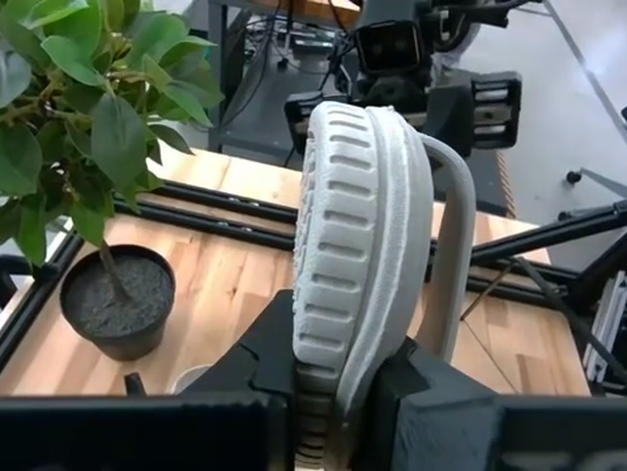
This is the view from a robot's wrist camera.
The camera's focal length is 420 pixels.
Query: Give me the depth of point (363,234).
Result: Approximately 7.3 cm.
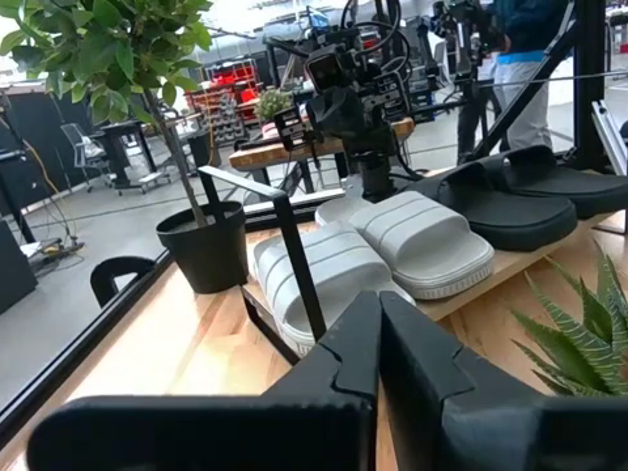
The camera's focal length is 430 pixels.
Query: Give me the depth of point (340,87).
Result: Approximately 58.3 cm.
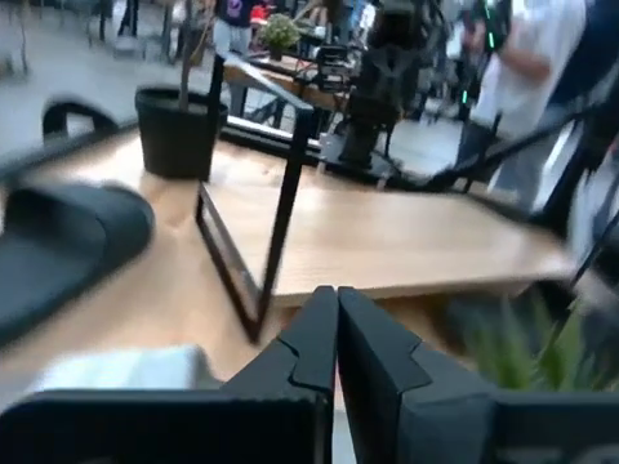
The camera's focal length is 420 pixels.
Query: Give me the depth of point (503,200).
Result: Approximately 78.0 cm.
